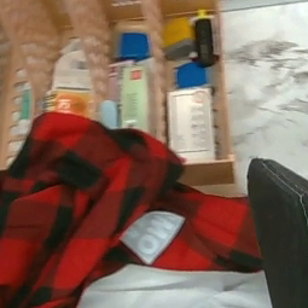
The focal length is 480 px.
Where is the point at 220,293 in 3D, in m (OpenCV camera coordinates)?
(0.057, 0.120, 0.428)

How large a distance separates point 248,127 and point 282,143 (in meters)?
0.047

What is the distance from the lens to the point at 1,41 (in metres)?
0.688

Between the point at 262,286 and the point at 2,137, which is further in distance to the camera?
the point at 2,137

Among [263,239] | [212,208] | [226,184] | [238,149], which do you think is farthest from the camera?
[238,149]

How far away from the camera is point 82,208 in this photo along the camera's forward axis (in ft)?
1.306

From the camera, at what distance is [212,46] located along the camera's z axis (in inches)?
25.08

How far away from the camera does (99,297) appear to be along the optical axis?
0.445m

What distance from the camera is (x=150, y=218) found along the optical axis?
397 millimetres

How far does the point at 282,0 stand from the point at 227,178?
0.314 metres

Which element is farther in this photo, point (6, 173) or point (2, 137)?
point (2, 137)

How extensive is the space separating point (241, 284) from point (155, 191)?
0.118 metres

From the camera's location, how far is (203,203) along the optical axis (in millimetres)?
423

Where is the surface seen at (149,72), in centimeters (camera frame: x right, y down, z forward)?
(-0.6, -10.2, 58.9)

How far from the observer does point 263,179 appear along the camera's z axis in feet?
0.448

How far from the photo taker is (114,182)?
381mm

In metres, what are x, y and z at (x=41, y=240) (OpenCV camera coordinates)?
(-0.090, 0.069, 0.384)

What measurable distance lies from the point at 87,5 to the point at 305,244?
52.2 centimetres

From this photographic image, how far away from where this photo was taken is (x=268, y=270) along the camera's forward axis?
0.136 meters

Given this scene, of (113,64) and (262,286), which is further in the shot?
(113,64)

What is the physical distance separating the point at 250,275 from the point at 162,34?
378 mm

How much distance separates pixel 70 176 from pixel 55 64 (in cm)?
31.8

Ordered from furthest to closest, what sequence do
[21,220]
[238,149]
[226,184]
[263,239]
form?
[238,149]
[226,184]
[21,220]
[263,239]
